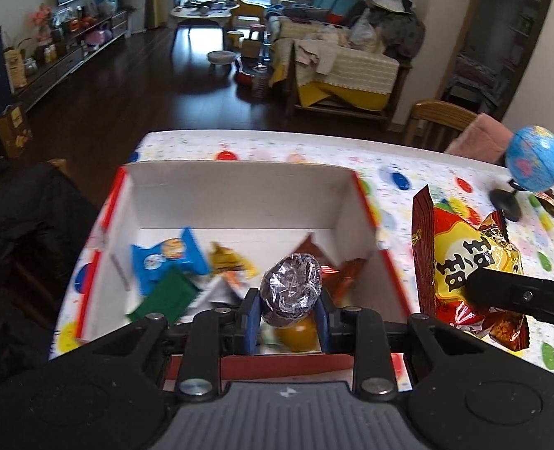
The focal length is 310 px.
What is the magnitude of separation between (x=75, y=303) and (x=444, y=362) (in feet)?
1.232

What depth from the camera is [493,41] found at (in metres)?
2.747

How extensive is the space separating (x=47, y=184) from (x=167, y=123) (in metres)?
1.643

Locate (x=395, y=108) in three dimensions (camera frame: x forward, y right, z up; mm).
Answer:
(2020, 854, 842)

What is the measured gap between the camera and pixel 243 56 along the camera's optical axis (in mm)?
2660

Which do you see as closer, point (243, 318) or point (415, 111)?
point (243, 318)

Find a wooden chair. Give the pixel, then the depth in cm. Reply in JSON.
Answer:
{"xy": [440, 119], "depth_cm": 87.5}

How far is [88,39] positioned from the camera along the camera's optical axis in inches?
95.66

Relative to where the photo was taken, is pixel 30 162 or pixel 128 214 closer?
pixel 128 214

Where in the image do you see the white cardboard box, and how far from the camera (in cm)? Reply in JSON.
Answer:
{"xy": [241, 194], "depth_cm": 37.6}

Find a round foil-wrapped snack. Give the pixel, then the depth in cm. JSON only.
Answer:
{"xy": [290, 287], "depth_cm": 13.6}

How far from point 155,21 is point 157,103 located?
2703mm

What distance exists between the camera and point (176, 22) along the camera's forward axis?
8.999ft

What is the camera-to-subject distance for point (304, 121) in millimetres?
2096

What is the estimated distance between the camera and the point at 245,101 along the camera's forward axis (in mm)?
2247

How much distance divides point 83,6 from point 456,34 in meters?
3.734

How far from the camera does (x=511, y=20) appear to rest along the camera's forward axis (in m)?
2.307

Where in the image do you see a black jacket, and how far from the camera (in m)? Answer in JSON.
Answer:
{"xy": [22, 244], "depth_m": 0.374}

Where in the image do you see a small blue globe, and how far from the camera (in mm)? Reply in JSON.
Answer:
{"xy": [533, 161], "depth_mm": 426}

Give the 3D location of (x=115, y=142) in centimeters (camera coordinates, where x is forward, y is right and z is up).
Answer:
(170.6, -101.1, 51.0)

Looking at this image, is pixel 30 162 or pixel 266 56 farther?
pixel 266 56

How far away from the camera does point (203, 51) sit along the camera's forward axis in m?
2.966
